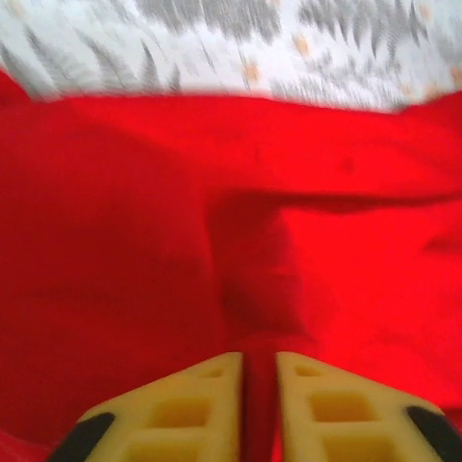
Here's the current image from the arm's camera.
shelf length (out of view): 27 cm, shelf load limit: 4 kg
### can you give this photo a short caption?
a gripper's open yellow jaws reach over a rumpled red cloth.

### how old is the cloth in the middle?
can't tell its age from a photo

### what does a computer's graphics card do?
it handles the work of drawing images and video for the screen.

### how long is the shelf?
27 cm

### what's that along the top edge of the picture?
it's a white fabric-like surface with a grey leafy pattern and small orange-ish spots.

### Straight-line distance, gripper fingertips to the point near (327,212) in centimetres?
18.1 centimeters

